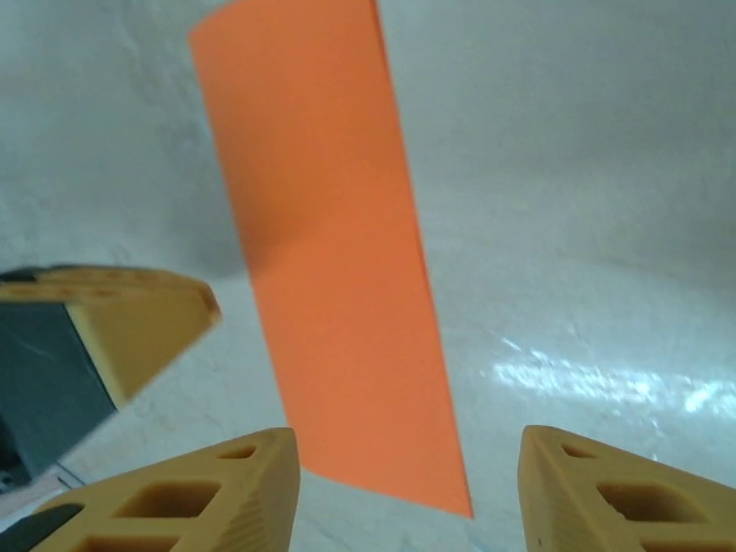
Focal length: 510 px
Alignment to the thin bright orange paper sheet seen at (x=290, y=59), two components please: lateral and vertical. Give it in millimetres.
left: 43 and up: 58
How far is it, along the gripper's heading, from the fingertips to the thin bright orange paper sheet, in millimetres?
123
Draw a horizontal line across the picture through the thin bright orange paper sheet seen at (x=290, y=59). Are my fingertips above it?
no
